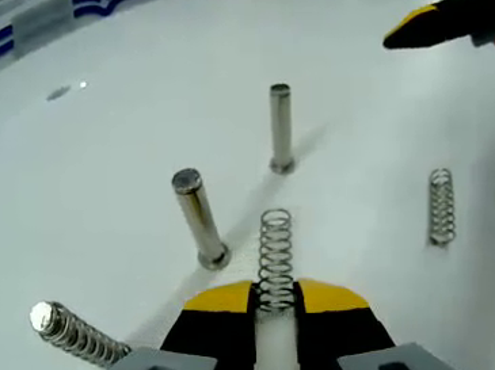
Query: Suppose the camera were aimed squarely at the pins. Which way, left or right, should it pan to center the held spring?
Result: right
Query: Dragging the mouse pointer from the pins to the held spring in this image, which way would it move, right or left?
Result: right
